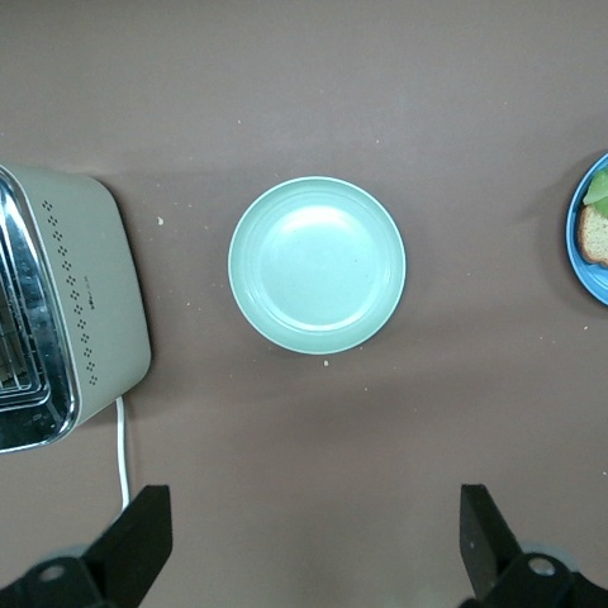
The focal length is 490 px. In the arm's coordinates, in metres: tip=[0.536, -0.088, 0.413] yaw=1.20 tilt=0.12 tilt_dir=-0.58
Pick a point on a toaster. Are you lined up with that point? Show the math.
Toaster: at (36, 262)
Spot straight below the gripper: (348, 292)
Gap right in the image ≈ -0.247 m
Gap up in the image ≈ 0.055 m
Image right, in the arm's axes = (cos(yaw), sin(yaw)) = (cos(1.20), sin(1.20)) = (0.362, 0.932)
Image up, in the arm's axes = (-sin(yaw), cos(yaw)) = (-0.932, 0.362)
Move = gap right × image right + gap up × image up = -0.247 × (0.362, 0.932) + 0.055 × (-0.932, 0.362) = (-0.141, -0.210) m
Goal = tip + move = (0.536, -0.088) + (-0.141, -0.210) = (0.395, -0.298) m
Distance to move = √((-0.141)² + (-0.210)²) = 0.253 m
Lined up (within 0.02 m)? 0.253 ≥ 0.02, so no
